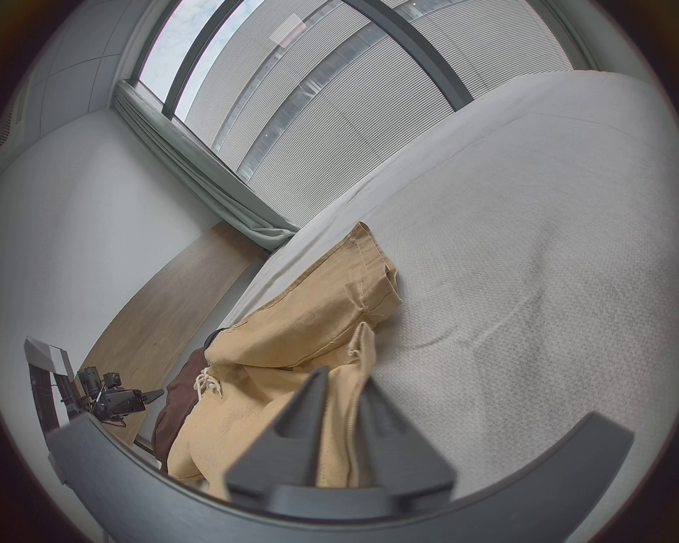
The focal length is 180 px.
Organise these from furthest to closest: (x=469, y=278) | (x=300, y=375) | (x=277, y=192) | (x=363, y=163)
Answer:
1. (x=277, y=192)
2. (x=363, y=163)
3. (x=300, y=375)
4. (x=469, y=278)

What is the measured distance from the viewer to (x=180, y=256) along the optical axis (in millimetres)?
903

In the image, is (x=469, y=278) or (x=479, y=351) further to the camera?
(x=469, y=278)

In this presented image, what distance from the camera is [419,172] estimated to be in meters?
0.314

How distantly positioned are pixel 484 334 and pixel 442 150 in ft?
1.330

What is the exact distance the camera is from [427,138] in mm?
519

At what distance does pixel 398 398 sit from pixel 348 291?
0.071m

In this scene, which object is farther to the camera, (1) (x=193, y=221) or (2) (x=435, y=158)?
(1) (x=193, y=221)

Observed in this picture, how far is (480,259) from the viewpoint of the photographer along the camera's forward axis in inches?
4.05

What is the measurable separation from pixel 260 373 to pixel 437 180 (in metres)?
0.336

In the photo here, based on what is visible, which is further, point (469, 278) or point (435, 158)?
point (435, 158)

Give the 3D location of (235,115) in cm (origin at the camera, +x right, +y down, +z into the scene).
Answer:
(-66.3, -101.4, 85.8)

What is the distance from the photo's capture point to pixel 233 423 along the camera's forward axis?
0.421ft

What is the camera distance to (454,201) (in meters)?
0.168

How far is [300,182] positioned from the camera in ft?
3.532

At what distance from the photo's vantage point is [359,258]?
22.1cm

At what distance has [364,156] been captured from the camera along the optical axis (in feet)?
3.017

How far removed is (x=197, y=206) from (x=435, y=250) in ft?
5.122

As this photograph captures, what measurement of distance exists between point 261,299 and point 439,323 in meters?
0.512

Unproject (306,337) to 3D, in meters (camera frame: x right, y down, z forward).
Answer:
(-0.023, 0.047, 0.129)

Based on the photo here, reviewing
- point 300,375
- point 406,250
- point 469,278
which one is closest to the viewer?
point 469,278

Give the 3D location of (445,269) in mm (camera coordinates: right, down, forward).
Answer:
(78, -2, 122)

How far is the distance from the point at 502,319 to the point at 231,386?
0.920 feet
